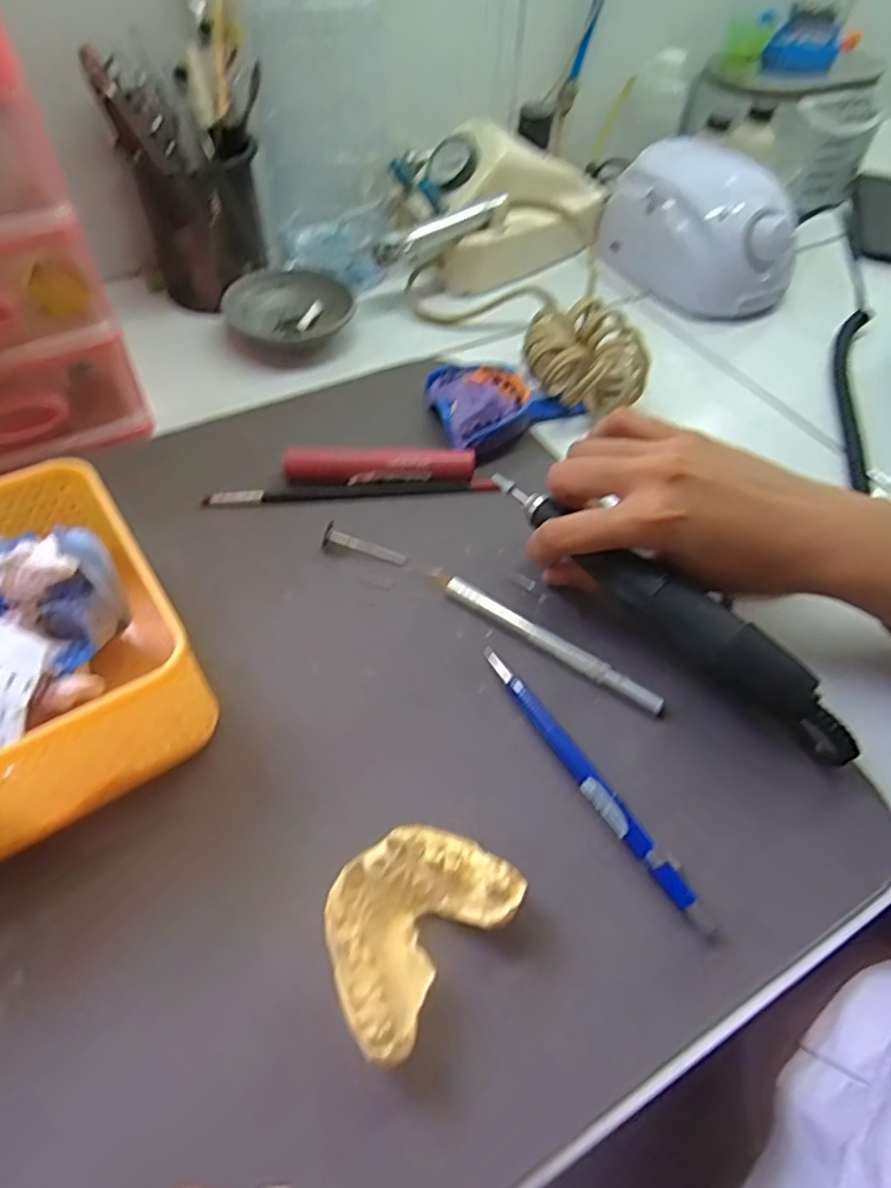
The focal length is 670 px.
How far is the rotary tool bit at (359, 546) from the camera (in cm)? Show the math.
Opposite edges: (324, 530), (402, 567)
Physical span across the view ~ 4.5 cm
Span in pixels = sqrt((402 - 324)**2 + (567 - 530)**2) = 86 px
Depth = focal length * physical span / span in pixels = 670 * 4.5 / 86 = 35.1 cm
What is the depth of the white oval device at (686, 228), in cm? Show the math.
Opposite edges: (599, 228), (797, 228)
Physical span across the view ~ 15.6 cm
Span in pixels = 797 - 599 = 198 px
Depth = focal length * physical span / span in pixels = 670 * 15.6 / 198 = 52.8 cm
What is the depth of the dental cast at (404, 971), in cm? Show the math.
Opposite edges: (507, 861), (362, 1055)
Physical span across the view ~ 8.6 cm
Span in pixels = sqrt((507 - 362)**2 + (1055 - 861)**2) = 242 px
Depth = focal length * physical span / span in pixels = 670 * 8.6 / 242 = 23.8 cm
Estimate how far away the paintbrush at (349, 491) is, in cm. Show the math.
Opposite edges: (200, 502), (496, 484)
Physical span across the view ~ 16.6 cm
Span in pixels = sqrt((496 - 200)**2 + (502 - 484)**2) = 297 px
Depth = focal length * physical span / span in pixels = 670 * 16.6 / 297 = 37.4 cm
